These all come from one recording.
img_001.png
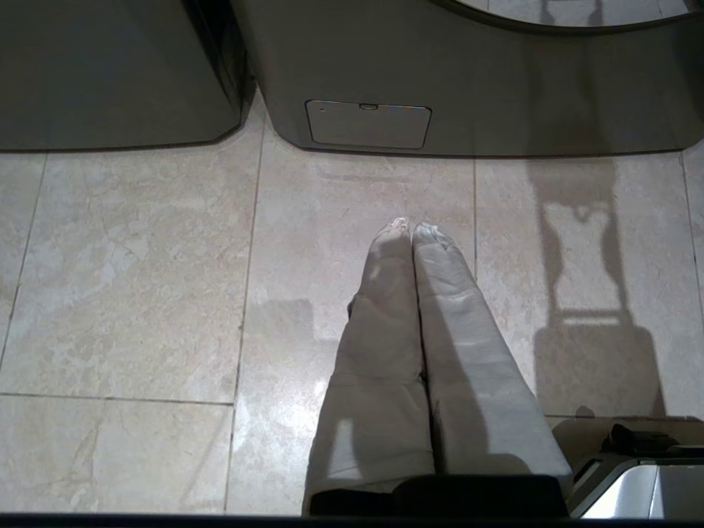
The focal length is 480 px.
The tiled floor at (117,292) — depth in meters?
About 0.710 meters
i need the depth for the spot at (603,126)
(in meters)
About 0.640 meters
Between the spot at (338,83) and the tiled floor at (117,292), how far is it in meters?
About 0.436 meters
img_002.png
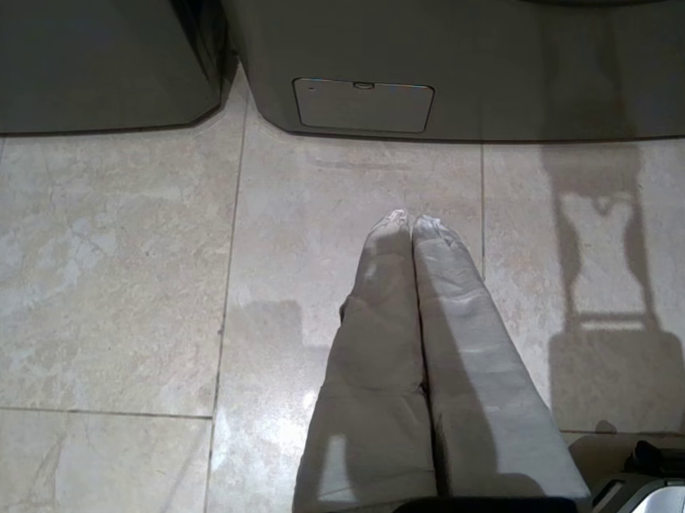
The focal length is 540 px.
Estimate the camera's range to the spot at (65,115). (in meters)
About 0.705 meters
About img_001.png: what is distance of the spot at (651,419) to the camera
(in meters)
About 0.646 meters
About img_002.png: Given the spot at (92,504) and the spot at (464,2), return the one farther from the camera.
The spot at (92,504)
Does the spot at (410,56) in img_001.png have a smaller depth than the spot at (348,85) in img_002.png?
Yes
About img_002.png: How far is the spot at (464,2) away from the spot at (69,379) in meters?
About 0.626 meters
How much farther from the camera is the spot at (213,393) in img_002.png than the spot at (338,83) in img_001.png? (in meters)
0.104 meters
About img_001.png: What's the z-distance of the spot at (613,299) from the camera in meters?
About 0.688 meters
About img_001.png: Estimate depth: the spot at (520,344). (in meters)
About 0.678 meters
